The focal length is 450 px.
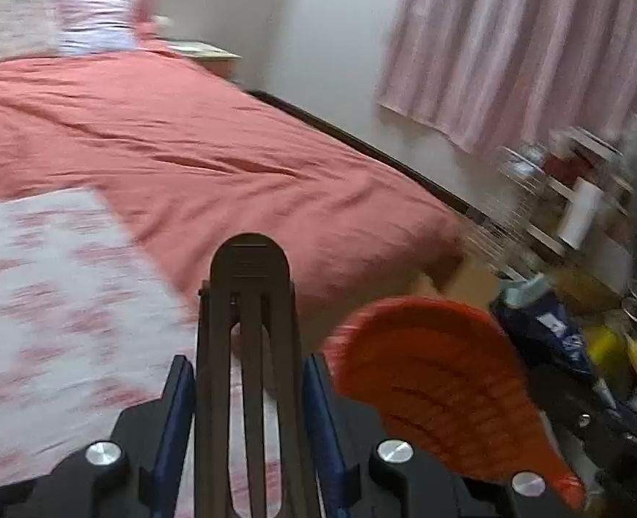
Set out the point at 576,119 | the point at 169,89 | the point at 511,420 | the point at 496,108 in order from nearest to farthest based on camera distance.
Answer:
the point at 511,420 < the point at 169,89 < the point at 576,119 < the point at 496,108

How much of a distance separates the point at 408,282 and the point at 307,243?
1.836 feet

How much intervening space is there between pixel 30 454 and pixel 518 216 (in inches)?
90.43

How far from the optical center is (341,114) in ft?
9.366

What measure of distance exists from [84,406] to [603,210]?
1952mm

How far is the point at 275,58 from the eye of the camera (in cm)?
300.4

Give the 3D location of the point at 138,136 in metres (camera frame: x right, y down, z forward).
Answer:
(-0.499, -0.350, 1.159)

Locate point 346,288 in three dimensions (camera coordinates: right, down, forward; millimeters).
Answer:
(58, 60, 909)

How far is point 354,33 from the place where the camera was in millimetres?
2592

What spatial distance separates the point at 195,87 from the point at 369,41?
1.414 meters

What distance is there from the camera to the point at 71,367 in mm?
256

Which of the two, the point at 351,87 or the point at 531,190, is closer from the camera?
the point at 531,190

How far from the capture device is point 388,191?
4.093 feet

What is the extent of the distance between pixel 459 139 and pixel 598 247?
0.985 m

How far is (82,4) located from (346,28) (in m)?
1.628

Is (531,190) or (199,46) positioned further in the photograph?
(199,46)

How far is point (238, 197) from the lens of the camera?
100.2 cm

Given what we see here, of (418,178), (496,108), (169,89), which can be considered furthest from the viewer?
(418,178)

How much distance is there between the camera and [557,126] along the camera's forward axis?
6.406 feet

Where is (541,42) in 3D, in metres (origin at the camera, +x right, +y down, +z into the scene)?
(1.160, -1.066, 1.867)

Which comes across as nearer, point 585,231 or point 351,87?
point 585,231

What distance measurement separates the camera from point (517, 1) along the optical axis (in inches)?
72.82

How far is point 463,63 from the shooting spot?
218.2 cm
